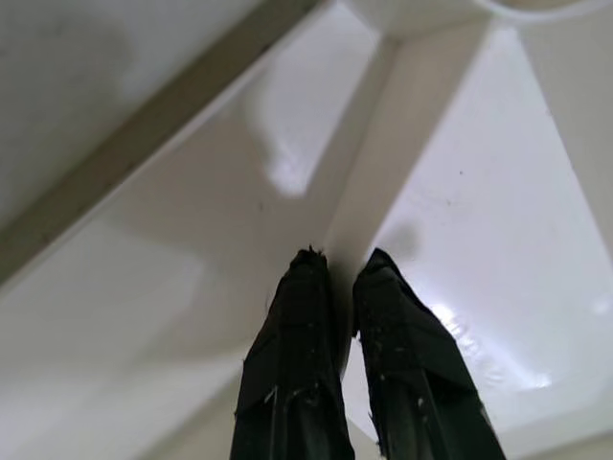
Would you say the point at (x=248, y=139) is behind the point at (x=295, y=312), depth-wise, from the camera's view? Yes.
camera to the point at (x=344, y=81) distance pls Approximately 107 mm.
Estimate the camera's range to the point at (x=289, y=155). Approximately 112 mm.
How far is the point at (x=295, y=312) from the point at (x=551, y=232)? Approximately 116 mm.
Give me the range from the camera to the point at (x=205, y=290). Approximately 125 mm.
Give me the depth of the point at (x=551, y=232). Approximately 143 mm.
